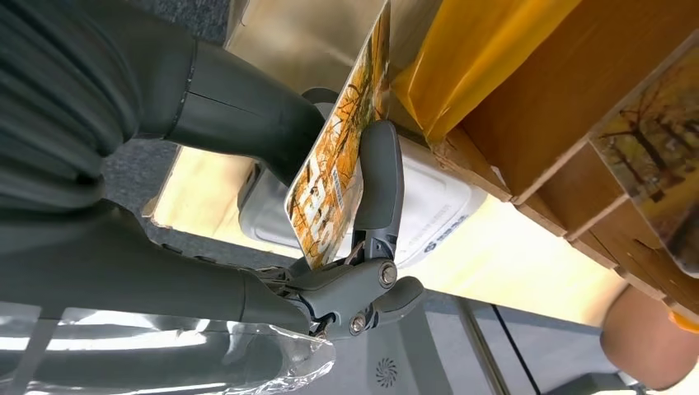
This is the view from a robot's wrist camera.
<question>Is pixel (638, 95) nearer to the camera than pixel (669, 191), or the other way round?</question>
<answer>pixel (669, 191)</answer>
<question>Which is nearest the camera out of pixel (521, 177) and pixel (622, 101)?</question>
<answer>pixel (622, 101)</answer>
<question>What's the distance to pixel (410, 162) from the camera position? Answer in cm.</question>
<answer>17.1</answer>
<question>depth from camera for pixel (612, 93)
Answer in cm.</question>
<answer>10.8</answer>
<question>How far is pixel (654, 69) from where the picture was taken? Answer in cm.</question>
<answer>9.8</answer>
